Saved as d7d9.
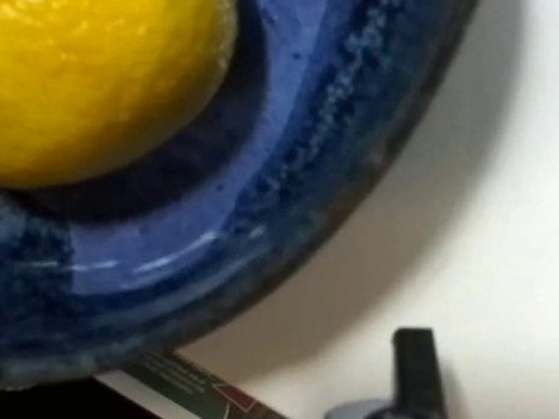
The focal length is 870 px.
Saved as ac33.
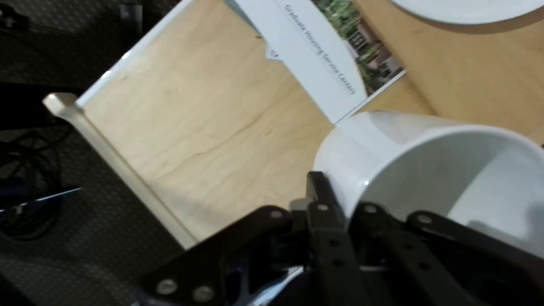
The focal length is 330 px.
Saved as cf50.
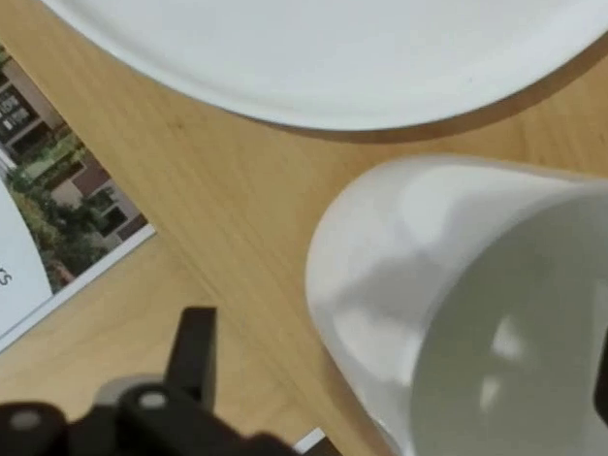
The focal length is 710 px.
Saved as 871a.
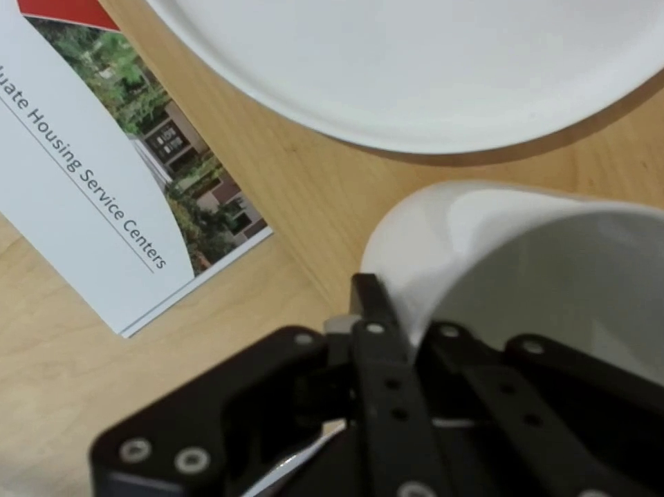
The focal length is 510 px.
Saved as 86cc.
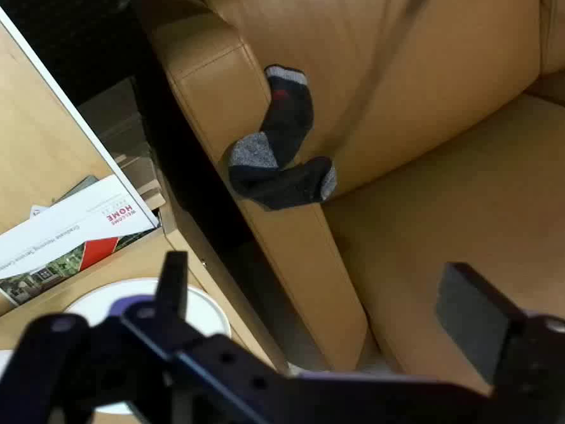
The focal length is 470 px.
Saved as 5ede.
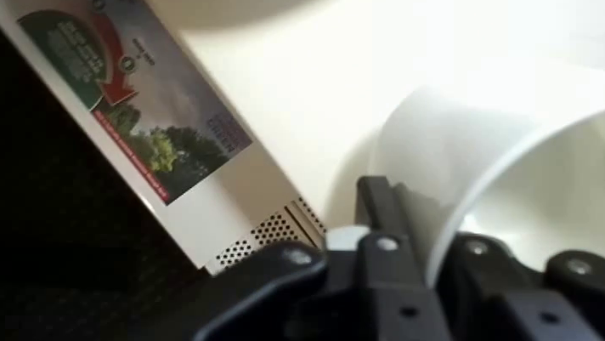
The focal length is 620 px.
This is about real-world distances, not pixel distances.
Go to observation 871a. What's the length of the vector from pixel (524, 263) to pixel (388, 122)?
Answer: Approximately 0.079 m.
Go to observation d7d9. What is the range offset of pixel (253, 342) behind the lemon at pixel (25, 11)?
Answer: Approximately 0.080 m.
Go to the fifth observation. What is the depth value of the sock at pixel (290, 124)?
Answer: Approximately 0.576 m.
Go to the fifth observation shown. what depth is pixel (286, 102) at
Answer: Approximately 0.572 m.
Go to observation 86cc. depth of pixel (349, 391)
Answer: Approximately 0.093 m.
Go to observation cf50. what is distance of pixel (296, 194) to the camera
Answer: Approximately 0.246 m.
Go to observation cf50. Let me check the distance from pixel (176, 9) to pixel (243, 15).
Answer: Approximately 0.020 m.
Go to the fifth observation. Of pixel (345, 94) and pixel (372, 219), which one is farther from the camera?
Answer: Pixel (372, 219).
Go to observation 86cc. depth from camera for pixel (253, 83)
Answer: Approximately 0.546 m.
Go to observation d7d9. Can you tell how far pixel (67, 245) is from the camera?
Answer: Approximately 0.200 m.
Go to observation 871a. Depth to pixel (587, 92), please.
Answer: Approximately 0.212 m.
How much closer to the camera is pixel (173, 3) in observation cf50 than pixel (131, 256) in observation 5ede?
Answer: 0.859 m.
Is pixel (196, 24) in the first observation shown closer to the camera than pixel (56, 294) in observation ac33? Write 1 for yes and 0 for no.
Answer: 1
